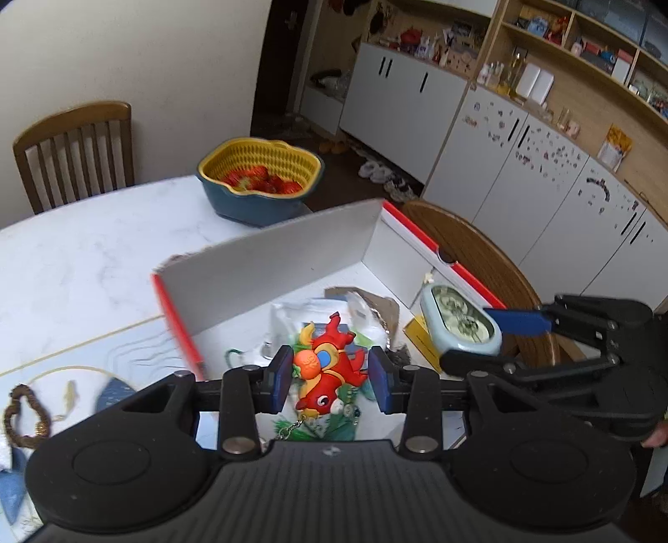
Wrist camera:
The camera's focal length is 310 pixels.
Which is farther away in this picture, the table at (84, 251) or the point at (351, 377)?
A: the point at (351, 377)
B: the table at (84, 251)
B: the table at (84, 251)

Is the red toy keychain at (330, 367) further away from the camera than the point at (207, 482)?
A: Yes
B: No
A: Yes

Pick the nearer of the point at (517, 67) and the point at (366, 179).
A: the point at (366, 179)
B: the point at (517, 67)
B: the point at (517, 67)

How far off is the point at (323, 11) from whoever took this picture?
A: 4.73 m
B: 3.17 m
C: 2.12 m
D: 1.42 m
C: 2.12 m

How far does the point at (359, 171) lie from the point of view of this shot?
A: 4.69 m
B: 2.28 m
B: 2.28 m

Estimate the distance that separates the table at (84, 251) and the red toy keychain at (330, 367).
A: 0.19 m
B: 0.93 m
C: 0.09 m
D: 0.42 m
D: 0.42 m

